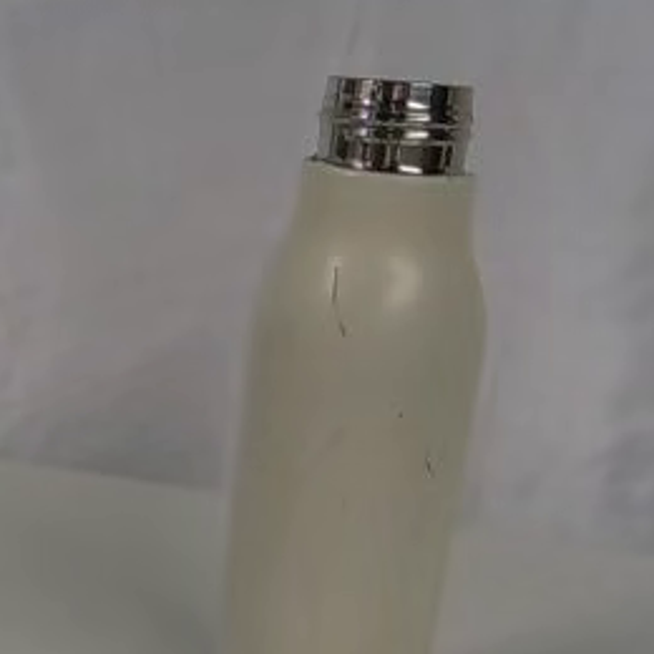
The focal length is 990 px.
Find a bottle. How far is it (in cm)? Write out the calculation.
Pixel: (368, 325)
Opposite edges: (239, 442), (461, 470)
Apparent span = √((461 − 239)² + (470 − 442)²) = 224 px
Actual span ≈ 6.3 cm
Distance = focal length × actual span / apparent span = 990 × 6.3 / 224 = 27.8 cm
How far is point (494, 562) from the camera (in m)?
0.517
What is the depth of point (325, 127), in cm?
26.1
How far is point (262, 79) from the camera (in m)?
0.541
